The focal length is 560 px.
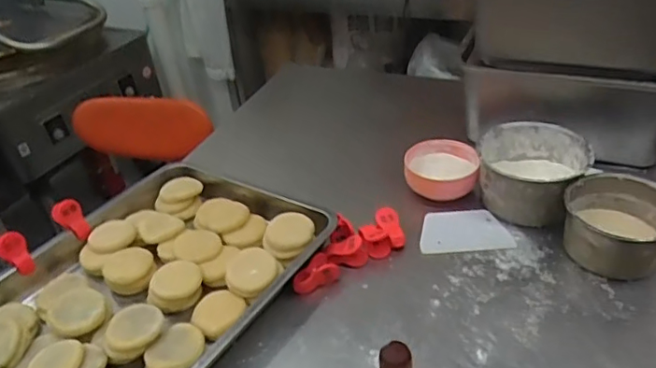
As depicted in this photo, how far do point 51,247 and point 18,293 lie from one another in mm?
75

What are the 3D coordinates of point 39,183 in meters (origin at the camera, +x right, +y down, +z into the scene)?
(-0.873, -0.001, 1.694)

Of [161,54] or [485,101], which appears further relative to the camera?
[161,54]

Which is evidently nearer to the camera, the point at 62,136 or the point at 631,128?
the point at 631,128

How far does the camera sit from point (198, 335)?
2.086ft

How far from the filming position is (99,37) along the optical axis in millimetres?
1846

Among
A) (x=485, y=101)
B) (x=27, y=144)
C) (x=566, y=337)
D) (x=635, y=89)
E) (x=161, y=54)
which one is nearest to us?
(x=566, y=337)

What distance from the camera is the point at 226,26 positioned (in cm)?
185.7

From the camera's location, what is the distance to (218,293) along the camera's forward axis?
69.7 cm

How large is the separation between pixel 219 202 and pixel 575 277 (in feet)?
1.60

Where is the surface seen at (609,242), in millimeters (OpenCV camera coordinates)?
(335, 69, 665)

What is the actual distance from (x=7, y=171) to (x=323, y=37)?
1128 mm

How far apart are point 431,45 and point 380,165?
880 mm

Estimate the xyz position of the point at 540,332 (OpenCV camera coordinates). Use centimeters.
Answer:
(24.1, 16.9, 63.5)

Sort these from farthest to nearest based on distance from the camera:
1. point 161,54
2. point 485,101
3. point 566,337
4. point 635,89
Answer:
1. point 161,54
2. point 485,101
3. point 635,89
4. point 566,337

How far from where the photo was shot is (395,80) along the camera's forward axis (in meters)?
1.19

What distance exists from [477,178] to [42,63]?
131.2 centimetres

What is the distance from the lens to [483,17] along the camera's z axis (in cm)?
85.5

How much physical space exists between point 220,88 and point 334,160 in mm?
1188

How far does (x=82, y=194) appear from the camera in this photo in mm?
2206

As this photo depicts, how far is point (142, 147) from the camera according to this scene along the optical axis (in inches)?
45.48

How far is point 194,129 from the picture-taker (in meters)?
1.11

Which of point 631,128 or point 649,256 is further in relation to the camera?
point 631,128
